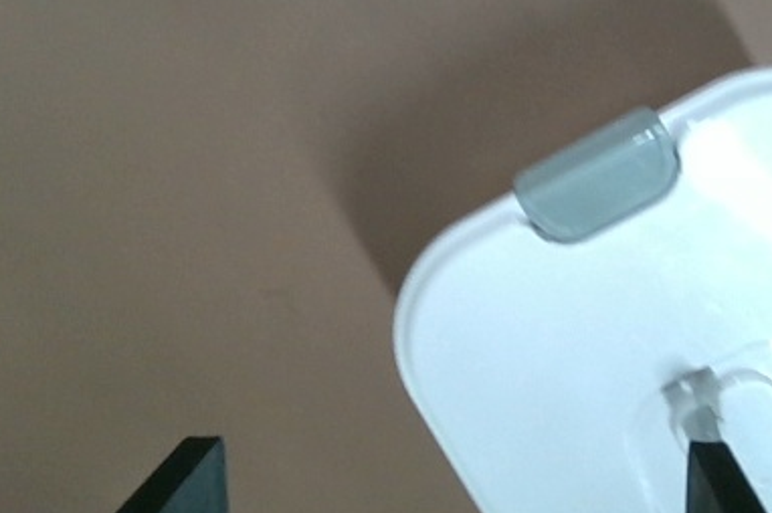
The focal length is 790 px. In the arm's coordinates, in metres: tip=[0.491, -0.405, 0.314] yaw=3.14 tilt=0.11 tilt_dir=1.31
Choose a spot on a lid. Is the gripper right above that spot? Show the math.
Lid: pixel (748, 243)
Going straight down, the gripper lands at: (491, 260)
Gap right in the image ≈ 0.105 m
Gap up in the image ≈ 0.005 m
Image right, in the arm's axes = (cos(yaw), sin(yaw)) = (cos(3.14), sin(3.14)) = (-1.000, 0.002)
Image up, in the arm's axes = (-sin(yaw), cos(yaw)) = (-0.002, -1.000)
Move = gap right · image right + gap up · image up = 0.105 · (-1.000, 0.002) + 0.005 · (-0.002, -1.000) = (-0.105, -0.005) m
Goal = tip + move = (0.491, -0.405) + (-0.105, -0.005) = (0.386, -0.410) m
Length of the move = √((-0.105)² + (-0.005)²) = 0.105 m
Lined up (within 0.02 m)? 0.105 ≥ 0.02, so no
